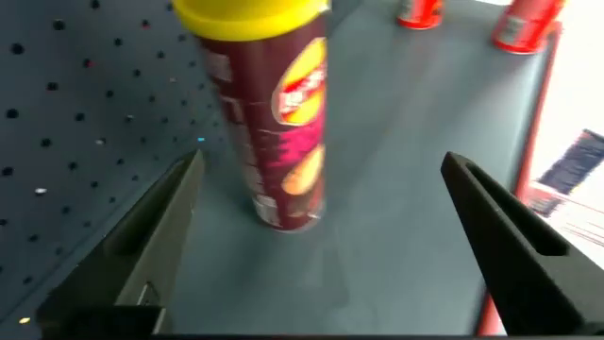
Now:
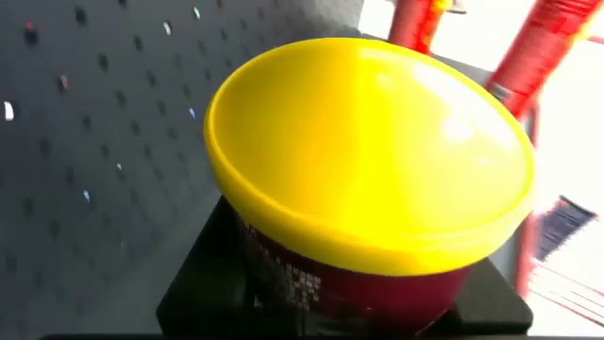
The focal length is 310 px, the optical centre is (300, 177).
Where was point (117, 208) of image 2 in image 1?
[186, 137]
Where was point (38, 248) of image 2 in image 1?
[138, 162]
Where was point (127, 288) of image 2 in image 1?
[197, 202]
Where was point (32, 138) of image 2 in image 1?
[132, 74]
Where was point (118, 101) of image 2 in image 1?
[184, 48]
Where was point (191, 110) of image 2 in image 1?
hidden
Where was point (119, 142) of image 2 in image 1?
[186, 82]
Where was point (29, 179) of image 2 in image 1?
[131, 107]
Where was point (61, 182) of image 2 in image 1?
[150, 111]
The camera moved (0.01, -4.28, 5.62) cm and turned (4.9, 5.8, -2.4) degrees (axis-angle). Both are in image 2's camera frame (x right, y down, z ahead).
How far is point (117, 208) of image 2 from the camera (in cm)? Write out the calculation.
In image 1: (186, 137)
Lens distortion: small
Corrected for the turn = (186, 137) rotated by (-4.9, -5.8, 2.4) degrees = (151, 157)
Shift in y = 157 - 208 = -51 px
Pixels from centre = 157 - 177 = -20 px
Depth = (focal length · move down - pixels from centre · move ahead) / shift = (310 · (-4.28) - (-20) · 5.62) / (-51) = (-1326.8 - (-112.4)) / (-51) = -1214.4 / (-51) = 23.8 cm
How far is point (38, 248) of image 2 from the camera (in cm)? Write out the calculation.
In image 1: (138, 162)
Lens distortion: small
Corrected for the turn = (138, 162) rotated by (-4.9, -5.8, 2.4) degrees = (96, 181)
Shift in y = 181 - 248 = -67 px
Pixels from centre = 181 - 177 = 4 px
Depth = (focal length · move down - pixels from centre · move ahead) / shift = (310 · (-4.28) - 4 · 5.62) / (-67) = (-1326.8 - 22.48) / (-67) = -1349.28 / (-67) = 20.1 cm
